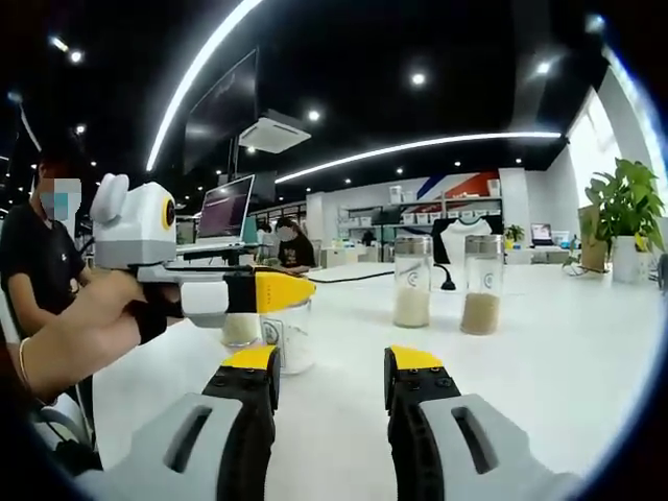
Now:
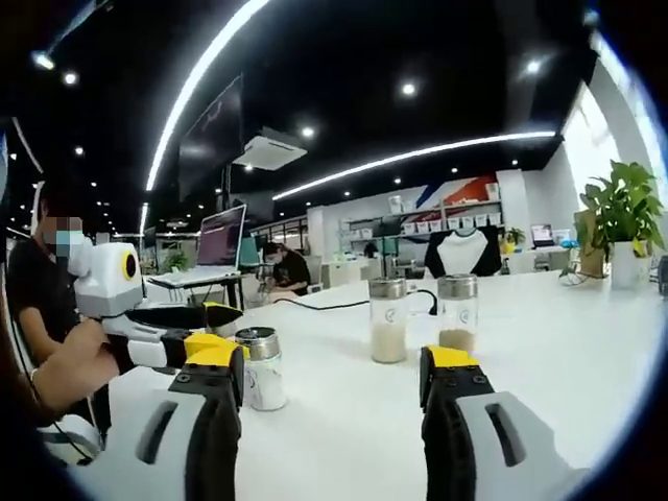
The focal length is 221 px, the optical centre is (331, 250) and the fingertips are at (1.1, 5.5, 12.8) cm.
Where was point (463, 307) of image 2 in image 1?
[488, 270]
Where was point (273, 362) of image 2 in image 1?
[299, 319]
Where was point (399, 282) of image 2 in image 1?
[427, 239]
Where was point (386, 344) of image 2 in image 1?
[410, 309]
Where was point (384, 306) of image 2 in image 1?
[408, 267]
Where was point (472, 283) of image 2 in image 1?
[499, 240]
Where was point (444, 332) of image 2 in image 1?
[470, 295]
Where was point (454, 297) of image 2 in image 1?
[482, 255]
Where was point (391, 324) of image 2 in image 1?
[414, 288]
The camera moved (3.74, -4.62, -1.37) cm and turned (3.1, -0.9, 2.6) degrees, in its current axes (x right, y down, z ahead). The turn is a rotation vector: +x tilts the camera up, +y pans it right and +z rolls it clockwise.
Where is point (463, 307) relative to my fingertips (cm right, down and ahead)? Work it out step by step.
Match in image 1: (488, 270)
Lens distortion: too large to triangulate
Depth ≈ 21.9 cm
Right of the camera ≈ 15.6 cm
Down from the camera ≈ 6.7 cm
From the fingertips = (right, down, depth) − fingertips = (15.6, 6.7, 21.9) − (1.1, 5.5, 12.8) = (14.5, 1.2, 9.1) cm
Is that point where the fingertips would close? no
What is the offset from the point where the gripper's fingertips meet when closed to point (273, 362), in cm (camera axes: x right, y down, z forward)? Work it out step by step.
Match in image 1: (299, 319)
Lens distortion: too large to triangulate
Depth ≈ 18.6 cm
Right of the camera ≈ -5.5 cm
Down from the camera ≈ 10.8 cm
From the fingertips = (right, down, depth) − fingertips = (-5.5, 10.8, 18.6) − (1.1, 5.5, 12.8) = (-6.6, 5.3, 5.8) cm
Is that point where the fingertips would close? no
